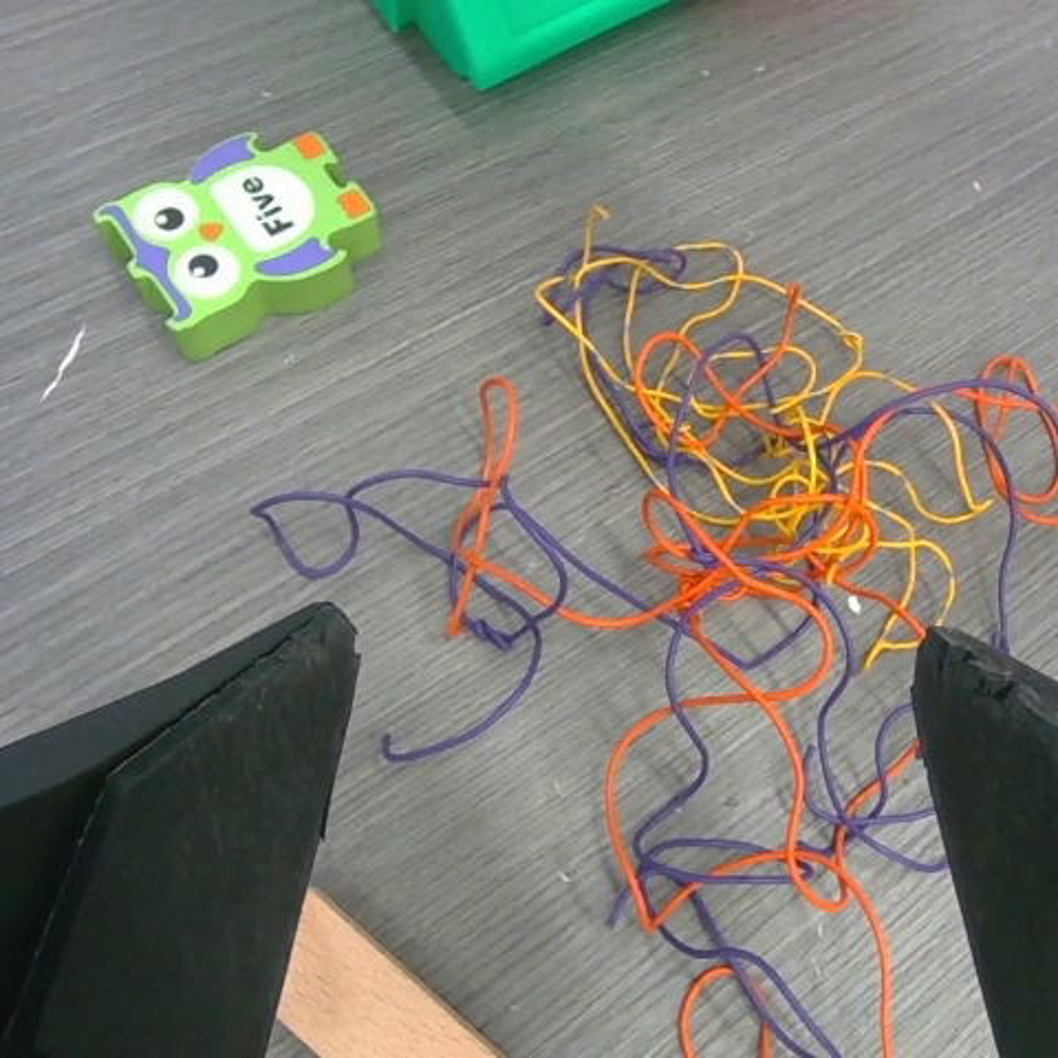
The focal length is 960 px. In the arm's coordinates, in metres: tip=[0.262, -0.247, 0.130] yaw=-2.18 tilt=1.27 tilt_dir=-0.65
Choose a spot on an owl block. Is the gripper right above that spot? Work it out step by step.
Owl block: pixel (241, 243)
Where the gripper would land: (573, 767)
Offset right in the image ≈ -0.102 m
Offset up in the image ≈ 0.142 m
Image right, in the arm's axes = (cos(yaw), sin(yaw)) = (cos(-2.18), sin(-2.18)) = (-0.572, -0.820)
Image up, in the arm's axes = (-sin(yaw), cos(yaw)) = (0.820, -0.572)
Move = offset right × image right + offset up × image up = -0.102 × (-0.572, -0.820) + 0.142 × (0.820, -0.572) = (0.175, 0.002) m
New position = tip + move = (0.262, -0.247) + (0.175, 0.002) = (0.437, -0.245) m
Length of the move = √(0.175² + 0.002²) = 0.175 m
Lined up (within 0.02 m)? 0.175 ≥ 0.02, so no
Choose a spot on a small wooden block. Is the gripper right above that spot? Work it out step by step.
Small wooden block: pixel (358, 1008)
Where the gripper would land: (573, 767)
Offset right in the image ≈ -0.049 m
Offset up in the image ≈ -0.057 m
Image right, in the arm's axes = (cos(yaw), sin(yaw)) = (cos(-2.18), sin(-2.18)) = (-0.572, -0.820)
Image up, in the arm's axes = (-sin(yaw), cos(yaw)) = (0.820, -0.572)
Move = offset right × image right + offset up × image up = -0.049 × (-0.572, -0.820) + (-0.057) × (0.820, -0.572) = (-0.019, 0.073) m
New position = tip + move = (0.262, -0.247) + (-0.019, 0.073) = (0.243, -0.174) m
Length of the move = √((-0.019)² + 0.073²) = 0.075 m
Lined up (within 0.02 m)? 0.075 ≥ 0.02, so no
